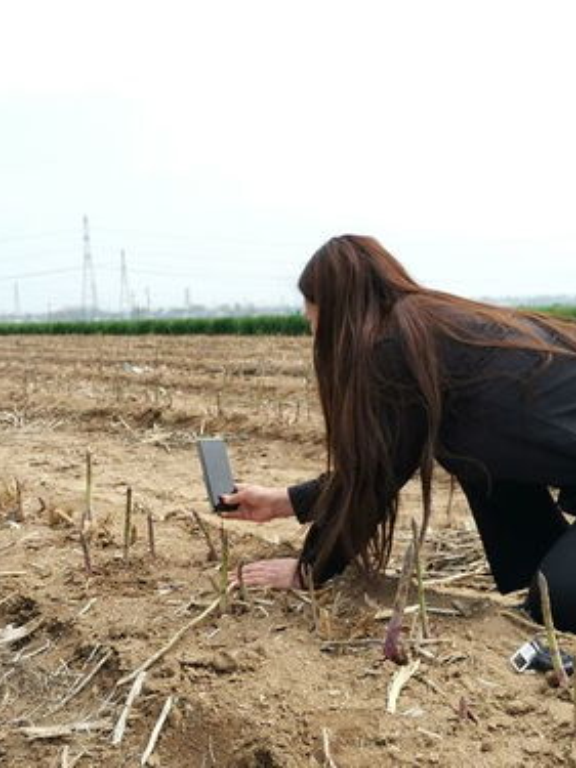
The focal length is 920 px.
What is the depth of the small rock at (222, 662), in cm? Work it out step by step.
Endpoints: (209, 663), (238, 663)
Actual size ≈ 7.3 cm
Size in pixels = 238 − 209 = 29 px
Depth = focal length × actual size ÷ size in pixels = 920 × 7.3 ÷ 29 = 231.6 cm
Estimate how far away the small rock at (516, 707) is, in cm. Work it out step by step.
Endpoints: (503, 708), (534, 708)
Actual size ≈ 6.7 cm
Size in pixels = 534 − 503 = 31 px
Depth = focal length × actual size ÷ size in pixels = 920 × 6.7 ÷ 31 = 198.8 cm
